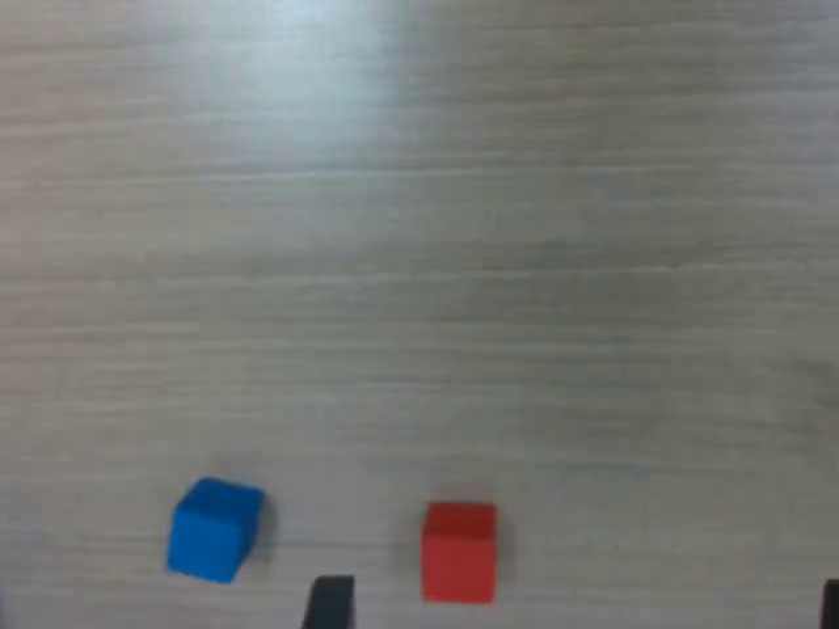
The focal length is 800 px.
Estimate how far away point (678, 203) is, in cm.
26.9
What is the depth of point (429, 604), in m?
0.314
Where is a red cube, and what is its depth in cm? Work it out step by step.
Pixel: (459, 552)
Endpoints: (458, 502), (458, 603)
Size in pixels = 603 - 502 = 101 px
Actual size ~ 3.5 cm
Distance from the camera = focal length * actual size / size in pixels = 800 * 3.5 / 101 = 27.7 cm
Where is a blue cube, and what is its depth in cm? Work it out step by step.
Pixel: (214, 527)
Endpoints: (202, 578), (224, 481)
Size in pixels = sqrt((224 - 202)**2 + (578 - 481)**2) = 99 px
Actual size ~ 3.6 cm
Distance from the camera = focal length * actual size / size in pixels = 800 * 3.6 / 99 = 29.1 cm
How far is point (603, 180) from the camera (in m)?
0.270
